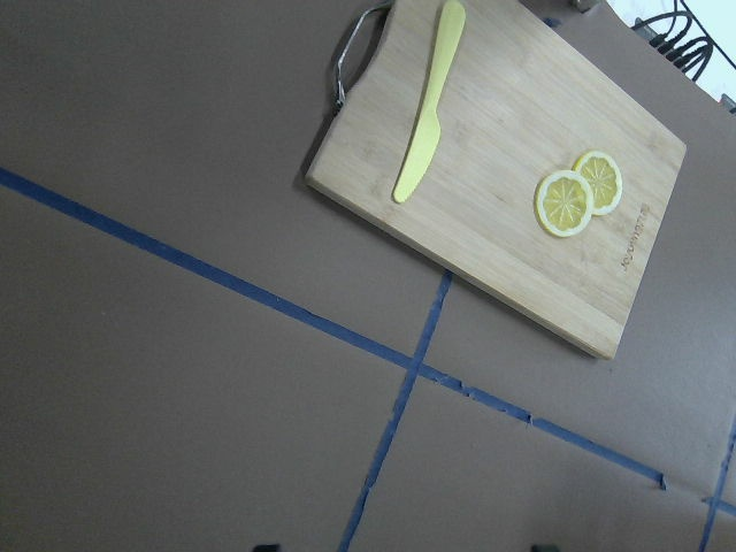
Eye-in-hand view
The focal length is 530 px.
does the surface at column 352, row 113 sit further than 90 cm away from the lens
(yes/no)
no
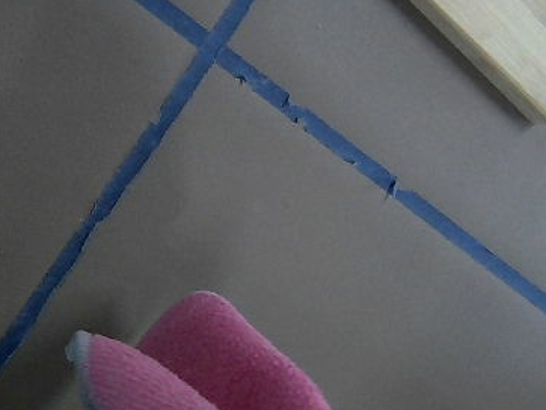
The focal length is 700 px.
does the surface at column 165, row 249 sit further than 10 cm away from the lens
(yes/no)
yes
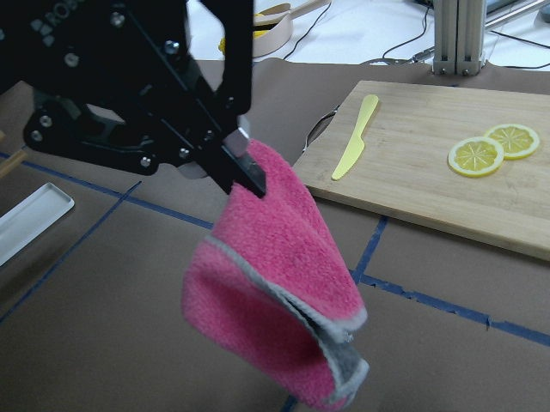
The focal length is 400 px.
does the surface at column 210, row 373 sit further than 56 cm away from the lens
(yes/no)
no
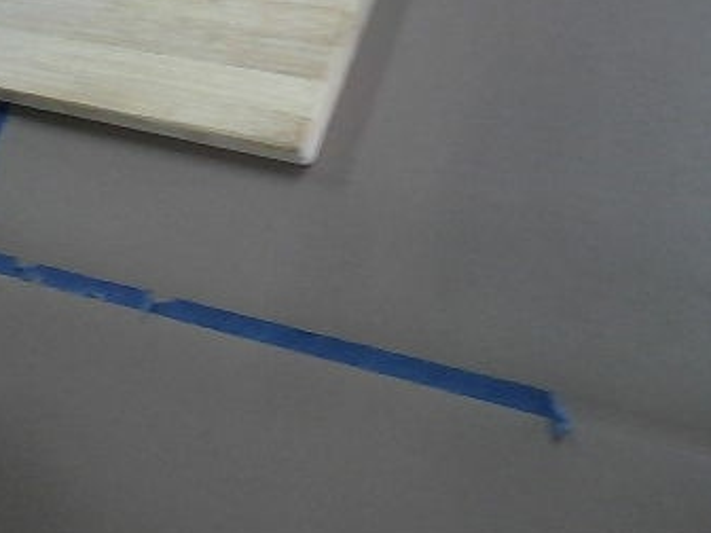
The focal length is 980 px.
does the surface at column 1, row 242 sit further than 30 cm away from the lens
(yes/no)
yes
